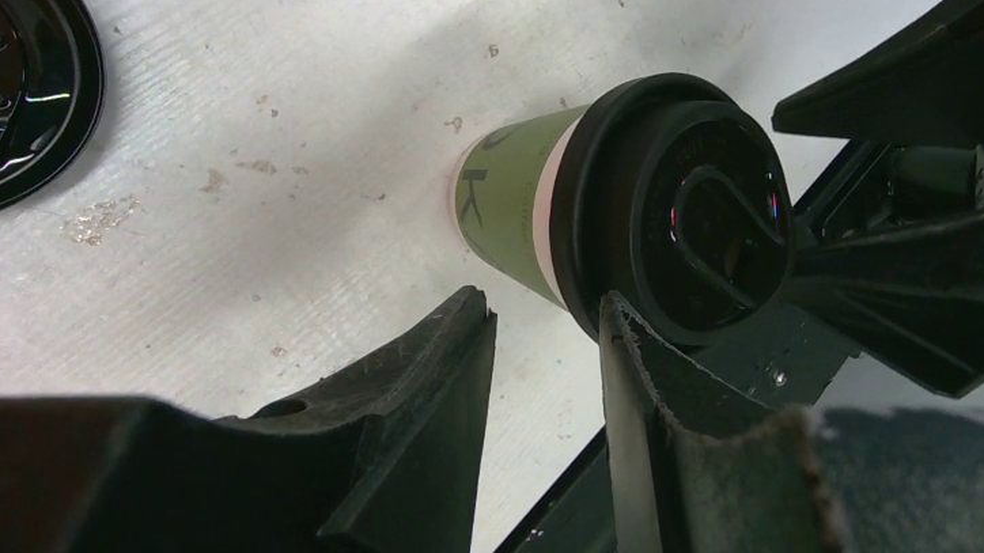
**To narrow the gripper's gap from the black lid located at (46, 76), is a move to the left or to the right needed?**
left

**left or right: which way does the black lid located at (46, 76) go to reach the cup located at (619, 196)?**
right

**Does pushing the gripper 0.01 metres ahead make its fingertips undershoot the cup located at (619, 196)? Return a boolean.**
True

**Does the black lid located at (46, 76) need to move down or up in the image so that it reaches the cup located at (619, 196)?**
down

